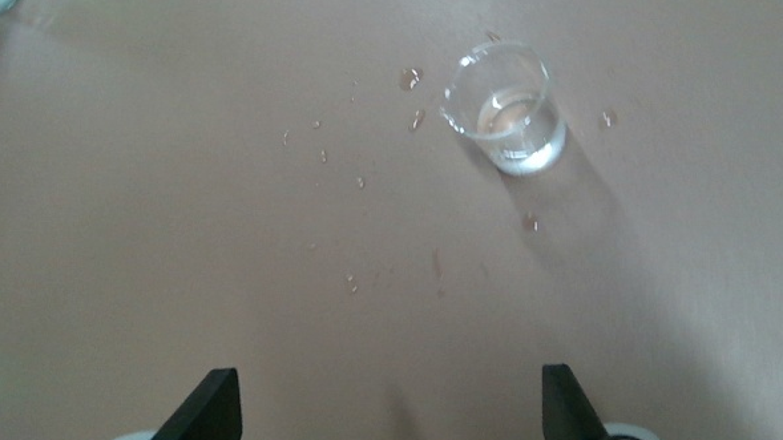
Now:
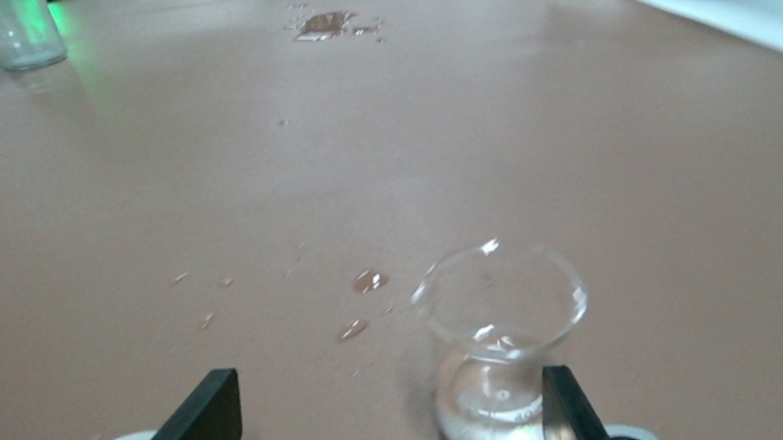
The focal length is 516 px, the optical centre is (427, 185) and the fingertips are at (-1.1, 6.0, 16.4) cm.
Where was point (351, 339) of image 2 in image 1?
[419, 126]
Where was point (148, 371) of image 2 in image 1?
[313, 202]
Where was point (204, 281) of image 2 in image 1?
[302, 130]
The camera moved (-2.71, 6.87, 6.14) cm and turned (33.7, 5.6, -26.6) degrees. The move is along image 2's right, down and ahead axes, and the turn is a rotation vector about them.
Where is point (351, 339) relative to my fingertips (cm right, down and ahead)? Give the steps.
Same point in image 1: (419, 126)
Lens distortion: small
With the camera's turn undone = (419, 126) rotated by (-33.7, -5.6, 26.6) degrees = (319, 428)
Parallax in y = 428 - 339 = 89 px
Pixels from centre = 428 - 185 = 243 px
Depth = (focal length · move down - pixels from centre · move ahead) / parallax = (516 · 6.87 - 243 · 6.14) / 89 = (3544.92 - 1492.02) / 89 = 2052.9 / 89 = 23.1 cm
Right of the camera = (x - centre x) · depth / focal length = (351 - 427) · 23.1 / 516 = -3.4 cm
Down from the camera = (y - centre y) · depth / focal length = (339 - 185) · 23.1 / 516 = 6.9 cm
Offset = (right, down, depth) - fingertips = (-3.4, 6.9, 23.1) - (-1.1, 6.0, 16.4) = (-2.3, 0.9, 6.7) cm
Would closing now pinch that exact spot? no
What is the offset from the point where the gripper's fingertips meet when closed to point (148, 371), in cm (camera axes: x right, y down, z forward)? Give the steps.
Same point in image 1: (313, 202)
Lens distortion: small
With the camera's turn undone = (313, 202) rotated by (-33.7, -5.6, 26.6) degrees = (157, 460)
Parallax in y = 460 - 371 = 89 px
Pixels from centre = 460 - 185 = 275 px
Depth = (focal length · move down - pixels from centre · move ahead) / parallax = (516 · 6.87 - 275 · 6.14) / 89 = (3544.92 - 1688.5) / 89 = 1856.42 / 89 = 20.9 cm
Right of the camera ≈ -11.5 cm
Down from the camera ≈ 7.6 cm
Offset = (right, down, depth) - fingertips = (-11.5, 7.6, 20.9) - (-1.1, 6.0, 16.4) = (-10.4, 1.6, 4.5) cm
Would closing now pinch that exact spot? no
